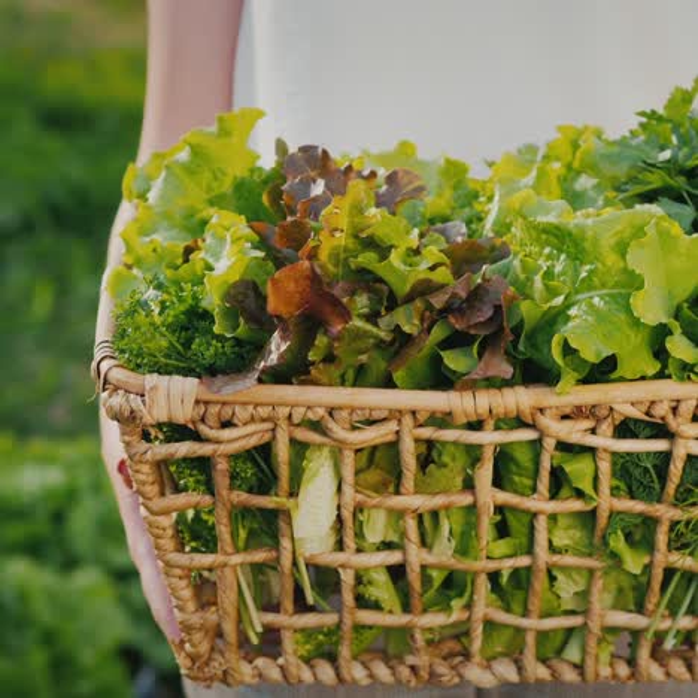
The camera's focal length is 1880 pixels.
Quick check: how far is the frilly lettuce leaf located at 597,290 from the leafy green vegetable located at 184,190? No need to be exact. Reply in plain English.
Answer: Around 0.3 m, point to point.
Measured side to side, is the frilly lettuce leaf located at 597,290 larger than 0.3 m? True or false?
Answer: false
